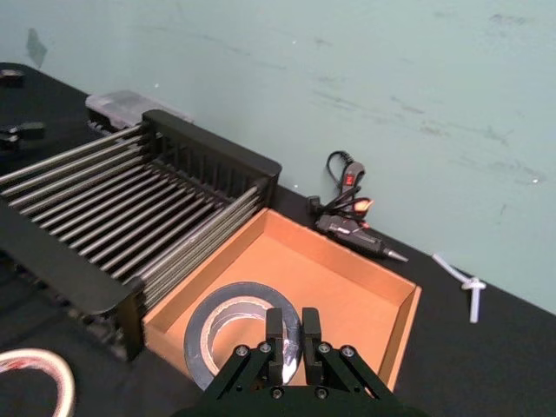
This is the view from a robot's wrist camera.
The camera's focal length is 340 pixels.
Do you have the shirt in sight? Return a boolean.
False

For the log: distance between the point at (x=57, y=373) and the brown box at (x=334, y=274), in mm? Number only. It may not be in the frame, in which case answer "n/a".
289

